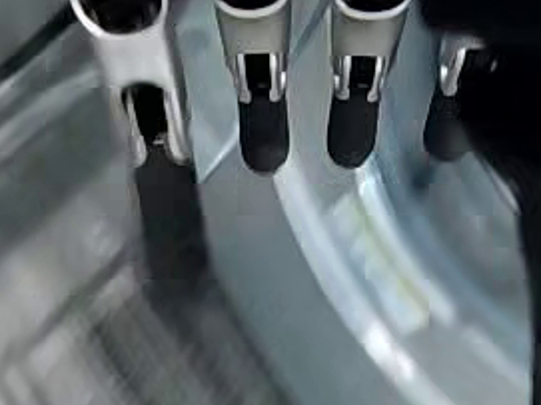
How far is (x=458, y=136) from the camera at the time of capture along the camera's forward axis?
0.758 ft

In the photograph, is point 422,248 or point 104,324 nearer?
point 422,248

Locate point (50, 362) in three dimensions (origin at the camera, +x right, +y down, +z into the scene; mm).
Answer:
(-184, 136, 525)

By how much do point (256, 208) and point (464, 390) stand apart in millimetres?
186

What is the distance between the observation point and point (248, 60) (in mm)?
168

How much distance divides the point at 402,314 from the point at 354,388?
9.1 centimetres

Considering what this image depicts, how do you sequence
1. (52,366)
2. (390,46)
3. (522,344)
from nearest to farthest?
(390,46)
(522,344)
(52,366)

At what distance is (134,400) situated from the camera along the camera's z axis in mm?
530

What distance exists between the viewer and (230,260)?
519mm

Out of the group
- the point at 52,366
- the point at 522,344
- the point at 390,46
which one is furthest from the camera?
the point at 52,366

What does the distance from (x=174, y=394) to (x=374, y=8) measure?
18.13 inches

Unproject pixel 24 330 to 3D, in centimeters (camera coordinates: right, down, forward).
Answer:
(-20.5, 10.9, 53.1)

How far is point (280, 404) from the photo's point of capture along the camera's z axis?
0.565 meters

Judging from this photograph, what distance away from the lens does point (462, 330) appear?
13.47 inches

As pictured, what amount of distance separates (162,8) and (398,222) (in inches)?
9.92

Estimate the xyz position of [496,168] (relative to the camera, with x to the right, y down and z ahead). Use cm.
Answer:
(2.4, -0.3, 6.5)

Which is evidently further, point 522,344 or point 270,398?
point 270,398

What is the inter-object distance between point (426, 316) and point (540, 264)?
0.301 metres

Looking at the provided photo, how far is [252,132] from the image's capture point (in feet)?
0.624

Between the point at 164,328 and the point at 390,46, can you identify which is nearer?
the point at 390,46

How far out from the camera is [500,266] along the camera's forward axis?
1.096ft

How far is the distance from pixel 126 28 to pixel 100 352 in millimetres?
458

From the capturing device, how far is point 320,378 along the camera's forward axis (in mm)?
470
